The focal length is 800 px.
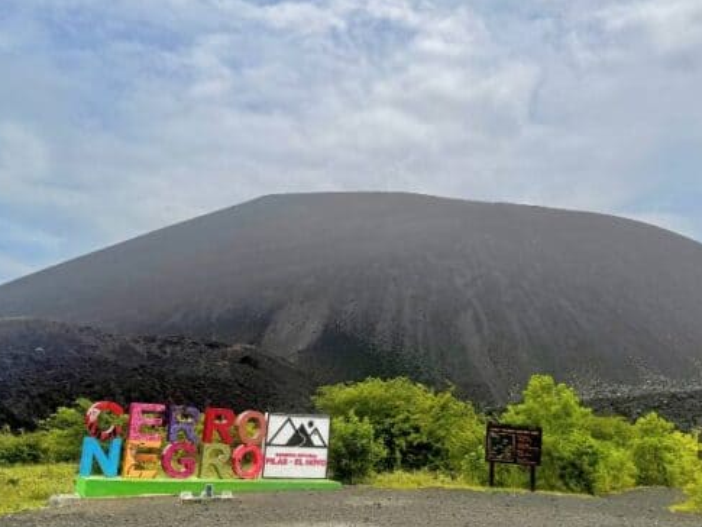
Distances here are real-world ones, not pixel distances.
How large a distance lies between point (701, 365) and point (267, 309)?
142 ft

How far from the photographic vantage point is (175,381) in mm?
45134

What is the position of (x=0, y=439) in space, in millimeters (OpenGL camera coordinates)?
(-9835, -4945, -22241)

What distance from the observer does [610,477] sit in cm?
1826

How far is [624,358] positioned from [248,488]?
68368 millimetres

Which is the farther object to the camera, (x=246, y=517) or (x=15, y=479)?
(x=15, y=479)

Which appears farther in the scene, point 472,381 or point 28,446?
point 472,381

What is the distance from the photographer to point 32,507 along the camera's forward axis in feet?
37.3

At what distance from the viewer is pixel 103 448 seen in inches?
533

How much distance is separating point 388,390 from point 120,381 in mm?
27239

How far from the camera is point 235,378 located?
46494 mm

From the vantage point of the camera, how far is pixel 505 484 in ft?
58.7

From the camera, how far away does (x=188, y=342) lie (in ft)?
170

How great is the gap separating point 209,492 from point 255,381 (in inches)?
1384

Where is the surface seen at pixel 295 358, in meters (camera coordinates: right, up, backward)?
(-4.76, -8.23, -68.67)

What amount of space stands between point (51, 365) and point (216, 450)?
107 ft

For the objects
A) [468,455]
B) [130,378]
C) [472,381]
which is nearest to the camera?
[468,455]

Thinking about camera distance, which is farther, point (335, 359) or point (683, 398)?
point (335, 359)

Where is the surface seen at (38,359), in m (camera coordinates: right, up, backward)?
(-17.56, -5.42, -44.62)

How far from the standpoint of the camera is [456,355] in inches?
2839

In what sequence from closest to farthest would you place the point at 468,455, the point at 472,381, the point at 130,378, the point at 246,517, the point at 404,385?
1. the point at 246,517
2. the point at 468,455
3. the point at 404,385
4. the point at 130,378
5. the point at 472,381

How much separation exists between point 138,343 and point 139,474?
3775 centimetres

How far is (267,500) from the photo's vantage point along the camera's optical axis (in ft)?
41.4
